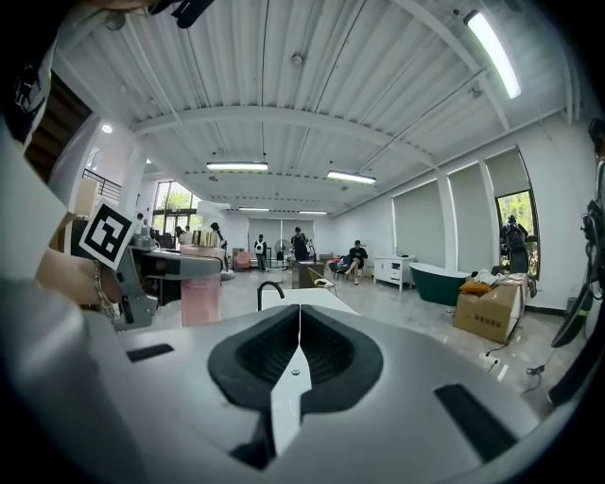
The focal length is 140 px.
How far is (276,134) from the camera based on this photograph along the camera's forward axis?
6.723 feet

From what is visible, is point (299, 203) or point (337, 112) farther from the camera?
point (299, 203)

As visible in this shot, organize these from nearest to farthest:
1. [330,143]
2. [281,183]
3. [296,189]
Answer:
[330,143], [281,183], [296,189]

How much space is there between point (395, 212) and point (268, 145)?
363.3cm

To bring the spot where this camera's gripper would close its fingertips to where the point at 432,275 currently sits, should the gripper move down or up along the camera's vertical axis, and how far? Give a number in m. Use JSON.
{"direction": "down", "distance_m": 0.615}

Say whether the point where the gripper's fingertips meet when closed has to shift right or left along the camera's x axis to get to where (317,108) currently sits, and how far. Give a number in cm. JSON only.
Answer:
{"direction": "right", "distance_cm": 19.8}

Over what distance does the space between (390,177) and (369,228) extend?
1.884 m

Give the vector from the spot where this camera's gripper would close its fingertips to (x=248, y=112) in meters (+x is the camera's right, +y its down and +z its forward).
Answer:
(-0.697, -1.661, 1.315)

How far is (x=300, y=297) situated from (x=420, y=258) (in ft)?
10.339

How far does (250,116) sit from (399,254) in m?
4.337

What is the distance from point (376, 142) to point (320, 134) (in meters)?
0.909

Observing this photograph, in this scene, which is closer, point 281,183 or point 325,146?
point 325,146

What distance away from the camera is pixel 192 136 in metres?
1.771

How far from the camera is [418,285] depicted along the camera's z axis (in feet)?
7.324

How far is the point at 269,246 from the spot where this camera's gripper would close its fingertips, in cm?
560.4

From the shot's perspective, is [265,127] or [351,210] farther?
[351,210]

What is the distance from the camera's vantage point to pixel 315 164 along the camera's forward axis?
9.619 ft

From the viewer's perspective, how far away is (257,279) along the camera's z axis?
4279mm

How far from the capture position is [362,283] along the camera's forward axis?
12.352 ft

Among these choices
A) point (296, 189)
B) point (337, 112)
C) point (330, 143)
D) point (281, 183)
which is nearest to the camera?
point (337, 112)

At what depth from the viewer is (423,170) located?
2.444 metres

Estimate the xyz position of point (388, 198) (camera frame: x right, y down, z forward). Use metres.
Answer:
(2.560, -1.131, 3.810)

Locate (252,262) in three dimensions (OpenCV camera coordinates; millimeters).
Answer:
(-2131, 1081, 5843)

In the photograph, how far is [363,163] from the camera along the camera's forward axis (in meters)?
2.782

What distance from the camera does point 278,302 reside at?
4.328 feet

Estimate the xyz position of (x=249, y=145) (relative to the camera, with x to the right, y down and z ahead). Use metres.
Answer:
(-0.978, -1.670, 2.247)

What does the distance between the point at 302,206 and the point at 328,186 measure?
71.03 inches
